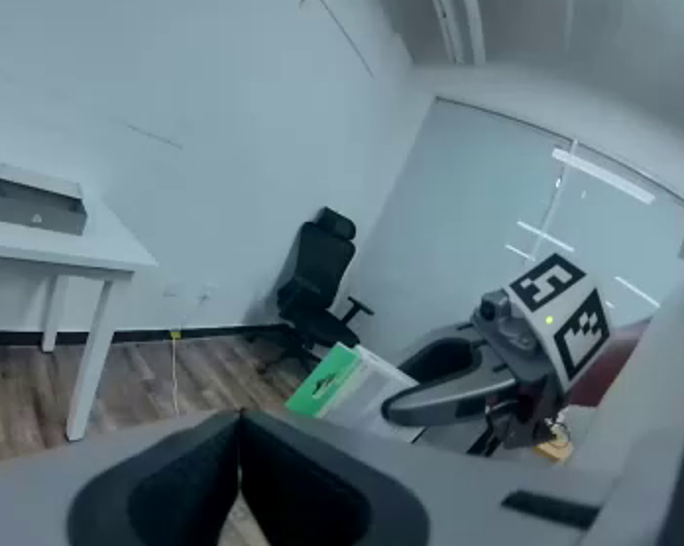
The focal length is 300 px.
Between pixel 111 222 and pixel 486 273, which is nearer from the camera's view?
pixel 111 222

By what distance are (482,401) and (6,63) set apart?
4.301ft

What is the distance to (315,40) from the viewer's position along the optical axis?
4.461 ft

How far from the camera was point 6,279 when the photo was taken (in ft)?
2.11

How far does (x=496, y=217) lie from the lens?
198.3 cm

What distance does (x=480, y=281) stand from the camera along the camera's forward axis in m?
1.99

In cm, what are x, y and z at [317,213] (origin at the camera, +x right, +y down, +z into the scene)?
(-16.0, -41.9, 207.5)

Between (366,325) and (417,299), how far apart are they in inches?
16.37

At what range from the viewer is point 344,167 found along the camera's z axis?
6.857 ft

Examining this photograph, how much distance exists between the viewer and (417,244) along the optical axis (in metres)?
2.20

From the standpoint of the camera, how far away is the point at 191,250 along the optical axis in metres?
1.35

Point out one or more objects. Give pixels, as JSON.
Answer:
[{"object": "grey box", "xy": [34, 199]}]

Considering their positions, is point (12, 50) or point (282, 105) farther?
point (282, 105)

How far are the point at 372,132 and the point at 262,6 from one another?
126.0cm

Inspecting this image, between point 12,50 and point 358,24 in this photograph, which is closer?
point 12,50

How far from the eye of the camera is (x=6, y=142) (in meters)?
0.49

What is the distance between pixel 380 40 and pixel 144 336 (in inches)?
95.29

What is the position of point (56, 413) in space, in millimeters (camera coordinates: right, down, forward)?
(-990, 552, 688)
